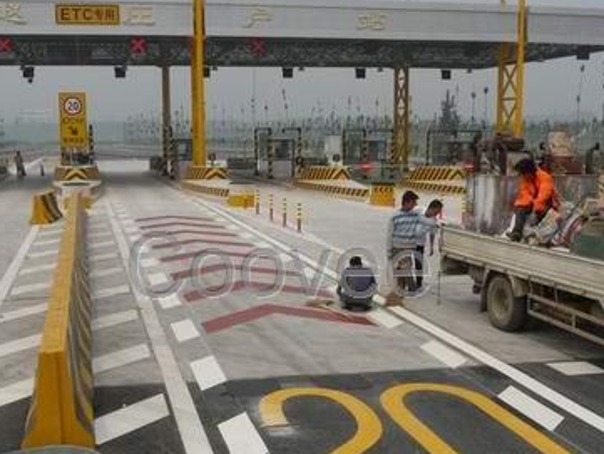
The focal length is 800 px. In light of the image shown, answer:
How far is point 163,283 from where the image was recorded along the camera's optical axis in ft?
46.0

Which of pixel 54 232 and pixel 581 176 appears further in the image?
pixel 54 232

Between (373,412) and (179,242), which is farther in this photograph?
(179,242)

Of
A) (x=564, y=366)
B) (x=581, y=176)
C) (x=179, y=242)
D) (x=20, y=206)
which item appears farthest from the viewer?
(x=20, y=206)

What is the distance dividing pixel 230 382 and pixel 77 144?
92.4 ft

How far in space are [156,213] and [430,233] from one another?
15.8m

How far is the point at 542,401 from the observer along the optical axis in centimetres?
802

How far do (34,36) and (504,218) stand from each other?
29126mm

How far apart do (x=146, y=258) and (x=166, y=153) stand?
122 ft

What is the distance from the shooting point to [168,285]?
13.9m

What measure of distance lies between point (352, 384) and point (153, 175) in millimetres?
48777

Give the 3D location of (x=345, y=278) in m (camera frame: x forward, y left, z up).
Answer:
(12.19, -0.66, -0.79)

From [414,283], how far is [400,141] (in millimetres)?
43194

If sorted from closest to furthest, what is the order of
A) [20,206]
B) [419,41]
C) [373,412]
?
1. [373,412]
2. [20,206]
3. [419,41]

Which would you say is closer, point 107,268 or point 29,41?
point 107,268

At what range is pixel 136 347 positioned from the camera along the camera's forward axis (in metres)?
9.79

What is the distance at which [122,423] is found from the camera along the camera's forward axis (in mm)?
7220

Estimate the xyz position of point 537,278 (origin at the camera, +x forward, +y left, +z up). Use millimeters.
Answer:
(10019, -2916, -646)

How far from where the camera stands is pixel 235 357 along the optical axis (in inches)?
372

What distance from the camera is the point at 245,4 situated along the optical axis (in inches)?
1478

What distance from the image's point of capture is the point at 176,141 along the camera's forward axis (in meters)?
52.0

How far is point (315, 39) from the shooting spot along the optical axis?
128 feet

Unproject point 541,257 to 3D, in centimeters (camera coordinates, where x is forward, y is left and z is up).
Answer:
(990, -292, -37)
